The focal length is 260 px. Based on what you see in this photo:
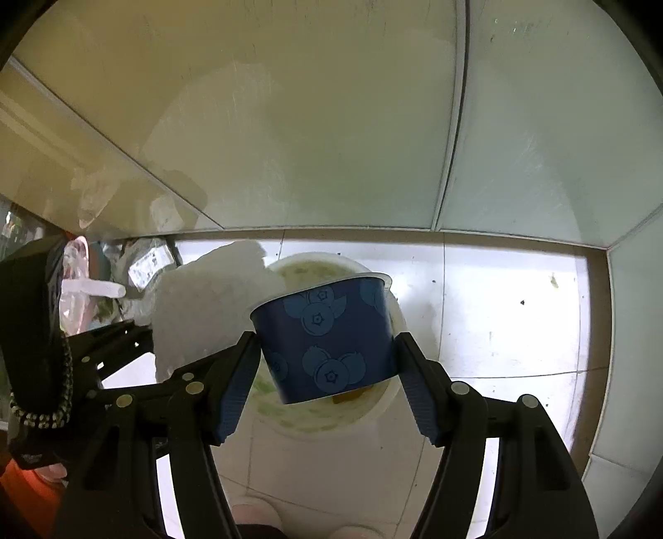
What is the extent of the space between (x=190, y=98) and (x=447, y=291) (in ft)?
1.353

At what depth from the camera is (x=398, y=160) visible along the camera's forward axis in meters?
0.202

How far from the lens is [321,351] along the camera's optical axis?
9.5 centimetres

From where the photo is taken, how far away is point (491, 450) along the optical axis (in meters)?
0.275

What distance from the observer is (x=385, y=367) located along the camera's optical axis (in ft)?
0.324

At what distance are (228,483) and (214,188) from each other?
22.03 inches

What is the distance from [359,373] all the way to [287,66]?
6.90 inches

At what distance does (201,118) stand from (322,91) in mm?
104

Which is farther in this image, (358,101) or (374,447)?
(374,447)

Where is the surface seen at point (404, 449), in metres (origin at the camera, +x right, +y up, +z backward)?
(0.129, -0.281, -0.322)

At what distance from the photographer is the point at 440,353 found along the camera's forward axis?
1.154 feet

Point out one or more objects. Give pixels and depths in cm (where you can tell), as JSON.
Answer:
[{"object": "blue cup", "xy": [327, 339], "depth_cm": 9.5}, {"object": "white bin", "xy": [318, 418]}, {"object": "tiled floor", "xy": [497, 324], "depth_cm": 33.7}]

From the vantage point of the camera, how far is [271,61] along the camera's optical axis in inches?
4.55

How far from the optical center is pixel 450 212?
0.882 ft

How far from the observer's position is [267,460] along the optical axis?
0.372 metres

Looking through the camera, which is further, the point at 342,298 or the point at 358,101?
the point at 358,101

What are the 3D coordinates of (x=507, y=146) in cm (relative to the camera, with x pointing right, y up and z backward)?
(14.8, 10.3, -14.6)

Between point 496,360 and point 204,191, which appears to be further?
point 496,360
